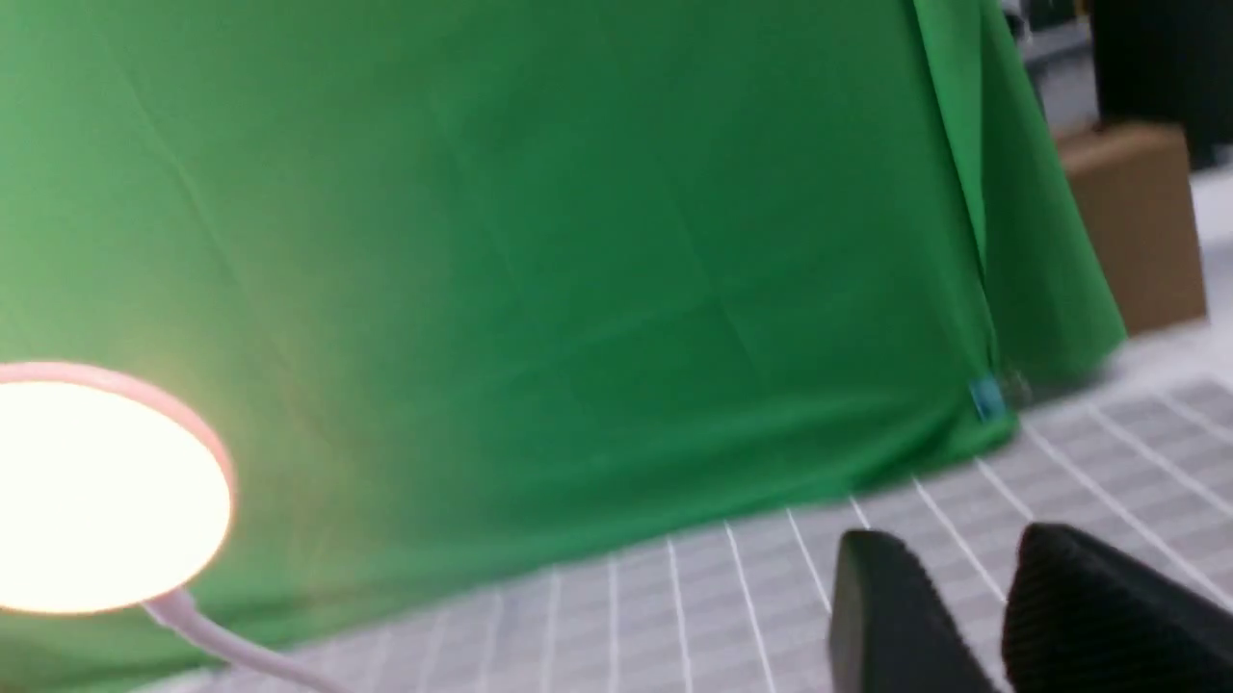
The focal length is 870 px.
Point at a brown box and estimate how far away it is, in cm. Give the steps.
Position in the image: (1137, 221)
Edge pixels: (1116, 123), (1173, 325)
Size in the image = √((1173 − 1116)² + (325 − 123)²) = 210 px
Physical size ≈ 17.2 cm
Distance from the camera = focal length × physical size ÷ size in the image = 870 × 17.2 ÷ 210 = 71.3 cm
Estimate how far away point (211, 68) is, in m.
0.57
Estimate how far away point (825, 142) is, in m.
0.59
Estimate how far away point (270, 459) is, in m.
0.67
